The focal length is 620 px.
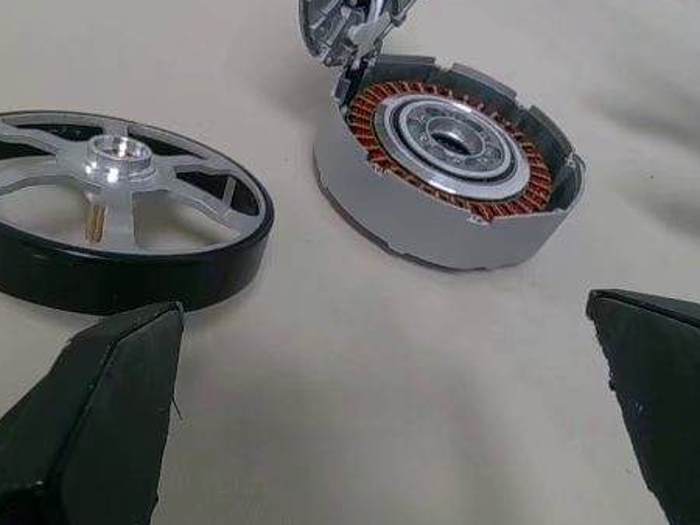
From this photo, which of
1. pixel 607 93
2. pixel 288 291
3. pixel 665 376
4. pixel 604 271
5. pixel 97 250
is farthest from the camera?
pixel 607 93

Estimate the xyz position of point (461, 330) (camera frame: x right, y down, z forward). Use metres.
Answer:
(0.031, 0.019, 0.176)

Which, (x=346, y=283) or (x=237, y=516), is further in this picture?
(x=346, y=283)

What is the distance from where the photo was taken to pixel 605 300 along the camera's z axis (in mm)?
95

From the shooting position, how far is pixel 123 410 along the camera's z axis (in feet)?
0.242

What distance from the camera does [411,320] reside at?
0.171m

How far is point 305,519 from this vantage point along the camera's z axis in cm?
12.5

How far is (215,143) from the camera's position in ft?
0.594

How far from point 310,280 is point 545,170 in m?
0.094

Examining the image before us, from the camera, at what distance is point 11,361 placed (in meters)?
0.120

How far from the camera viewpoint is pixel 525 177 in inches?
7.72

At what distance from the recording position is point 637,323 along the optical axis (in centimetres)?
8.8

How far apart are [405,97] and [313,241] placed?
65mm

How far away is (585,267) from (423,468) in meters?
0.107

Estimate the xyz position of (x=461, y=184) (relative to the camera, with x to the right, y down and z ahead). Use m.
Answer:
(0.033, -0.023, 0.184)

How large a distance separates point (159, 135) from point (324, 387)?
0.077 meters

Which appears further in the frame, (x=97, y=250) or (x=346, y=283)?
(x=346, y=283)

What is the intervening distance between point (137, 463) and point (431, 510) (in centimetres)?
8.0

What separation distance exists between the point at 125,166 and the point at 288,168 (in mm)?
62

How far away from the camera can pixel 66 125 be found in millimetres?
145

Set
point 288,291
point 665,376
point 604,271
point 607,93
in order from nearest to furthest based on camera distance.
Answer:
1. point 665,376
2. point 288,291
3. point 604,271
4. point 607,93

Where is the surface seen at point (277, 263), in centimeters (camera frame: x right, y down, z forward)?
(-2.0, 0.0, 16.5)

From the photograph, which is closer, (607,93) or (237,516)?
(237,516)
